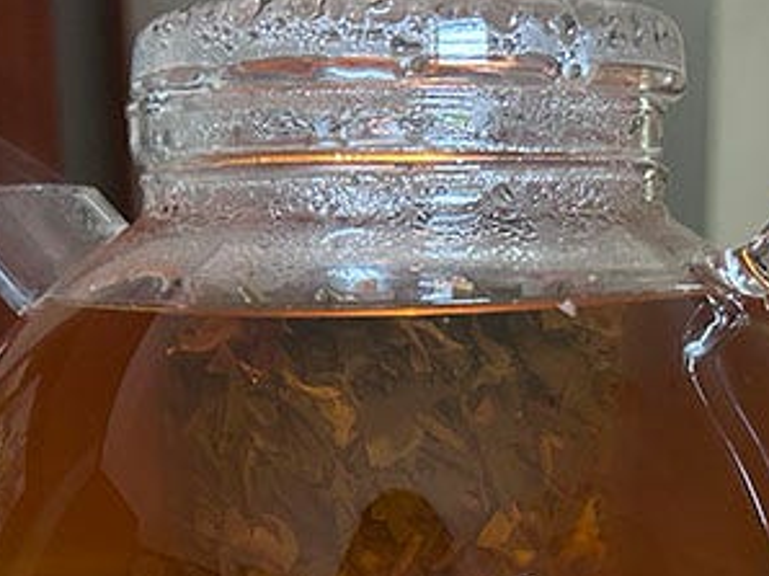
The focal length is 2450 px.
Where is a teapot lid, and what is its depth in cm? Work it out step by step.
Pixel: (409, 37)
Endpoints: (135, 47), (677, 37)
Span in the image = sqrt((677 - 135)^2 + (47 - 37)^2) = 542 px
Actual span ≈ 7.8 cm
Depth = focal length * actual span / span in the image = 2450 * 7.8 / 542 = 35.3 cm
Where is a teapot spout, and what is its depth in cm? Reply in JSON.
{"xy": [21, 231], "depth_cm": 42.1}
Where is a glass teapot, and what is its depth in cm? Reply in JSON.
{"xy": [450, 497], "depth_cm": 34.0}
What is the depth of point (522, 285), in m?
0.36
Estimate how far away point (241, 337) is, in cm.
35.5
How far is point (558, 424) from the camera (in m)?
0.35
